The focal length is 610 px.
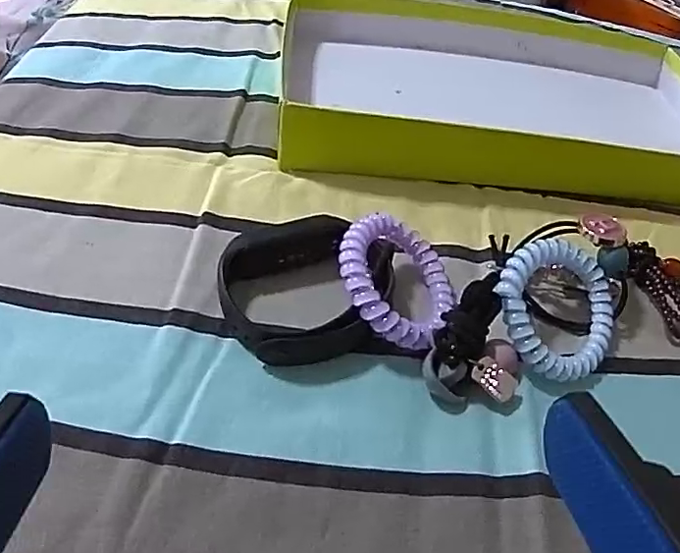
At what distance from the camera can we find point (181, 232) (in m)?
0.237

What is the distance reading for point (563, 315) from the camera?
23.1 centimetres

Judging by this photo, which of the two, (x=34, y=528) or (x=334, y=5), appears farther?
(x=334, y=5)

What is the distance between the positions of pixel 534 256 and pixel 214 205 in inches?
5.18

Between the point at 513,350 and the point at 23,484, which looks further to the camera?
the point at 513,350

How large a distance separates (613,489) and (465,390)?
0.371ft

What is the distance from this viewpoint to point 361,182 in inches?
10.72

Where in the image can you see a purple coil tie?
(395,281)

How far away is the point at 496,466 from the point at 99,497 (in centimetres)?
12.1

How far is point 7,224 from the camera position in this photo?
22.8 cm

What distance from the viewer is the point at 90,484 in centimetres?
16.0

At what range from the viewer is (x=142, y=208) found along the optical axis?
0.245 meters

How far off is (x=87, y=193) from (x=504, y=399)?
19.0 cm

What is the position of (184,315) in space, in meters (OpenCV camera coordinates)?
(-0.055, 0.014, 0.208)

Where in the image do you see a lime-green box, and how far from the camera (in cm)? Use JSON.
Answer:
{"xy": [510, 147], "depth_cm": 26.2}

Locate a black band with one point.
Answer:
(279,300)

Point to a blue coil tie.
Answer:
[557, 309]

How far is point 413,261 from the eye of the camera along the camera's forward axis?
0.760 feet

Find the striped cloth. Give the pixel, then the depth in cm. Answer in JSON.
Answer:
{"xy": [128, 491], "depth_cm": 16.1}

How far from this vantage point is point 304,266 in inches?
9.15

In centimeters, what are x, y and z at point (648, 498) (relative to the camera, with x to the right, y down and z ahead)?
(4.7, 3.5, 8.0)

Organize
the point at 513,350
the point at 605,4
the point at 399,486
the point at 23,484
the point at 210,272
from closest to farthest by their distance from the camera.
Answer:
the point at 23,484 < the point at 399,486 < the point at 513,350 < the point at 210,272 < the point at 605,4
